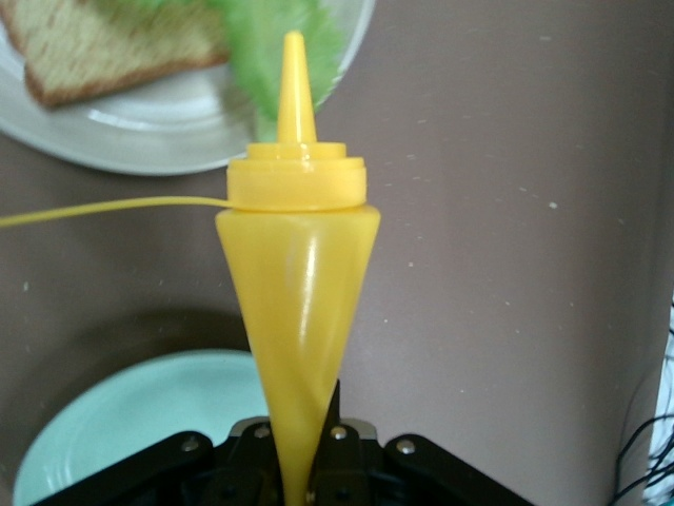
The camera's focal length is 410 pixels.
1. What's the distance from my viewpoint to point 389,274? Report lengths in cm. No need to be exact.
29 centimetres, roughly.
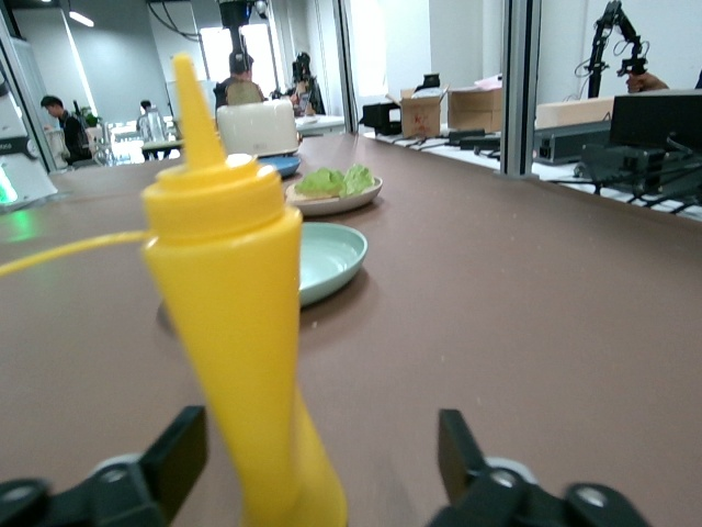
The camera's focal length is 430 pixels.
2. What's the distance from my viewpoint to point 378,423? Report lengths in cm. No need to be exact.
23 centimetres, roughly.
